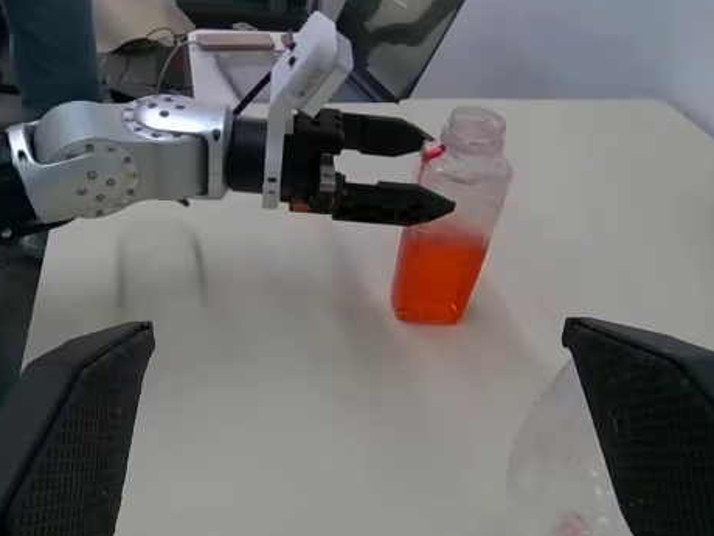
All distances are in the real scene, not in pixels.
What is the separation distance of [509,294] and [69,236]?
0.35 meters

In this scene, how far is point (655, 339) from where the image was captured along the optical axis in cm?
9.0

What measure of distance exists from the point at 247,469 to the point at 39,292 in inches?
8.29

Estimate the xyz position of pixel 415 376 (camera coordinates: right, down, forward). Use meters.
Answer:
(0.038, 0.073, 0.416)

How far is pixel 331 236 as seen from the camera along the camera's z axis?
1.708ft

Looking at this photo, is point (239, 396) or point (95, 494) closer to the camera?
point (95, 494)

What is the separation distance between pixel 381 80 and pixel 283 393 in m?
0.81

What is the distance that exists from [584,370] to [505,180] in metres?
0.30

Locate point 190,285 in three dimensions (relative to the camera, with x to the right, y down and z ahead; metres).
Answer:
(-0.126, 0.013, 0.452)

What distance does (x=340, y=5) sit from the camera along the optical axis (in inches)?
47.88

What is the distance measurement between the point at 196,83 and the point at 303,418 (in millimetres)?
812

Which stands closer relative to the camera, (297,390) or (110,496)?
(110,496)

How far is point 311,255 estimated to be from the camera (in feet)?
1.63

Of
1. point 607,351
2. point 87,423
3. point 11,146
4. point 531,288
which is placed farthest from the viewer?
point 531,288

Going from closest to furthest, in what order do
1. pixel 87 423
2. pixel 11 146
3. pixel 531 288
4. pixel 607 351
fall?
pixel 87 423, pixel 607 351, pixel 11 146, pixel 531 288

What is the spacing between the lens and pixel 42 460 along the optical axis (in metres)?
0.06

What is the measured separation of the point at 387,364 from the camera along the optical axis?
0.42 meters

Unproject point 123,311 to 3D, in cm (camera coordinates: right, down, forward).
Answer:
(-16.6, 3.1, 42.1)

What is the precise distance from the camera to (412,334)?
44.6 centimetres

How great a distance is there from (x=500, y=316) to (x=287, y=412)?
18.8 cm

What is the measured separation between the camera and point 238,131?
36.1 cm

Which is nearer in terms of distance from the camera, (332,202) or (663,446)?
(663,446)

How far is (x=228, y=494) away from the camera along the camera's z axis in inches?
12.84
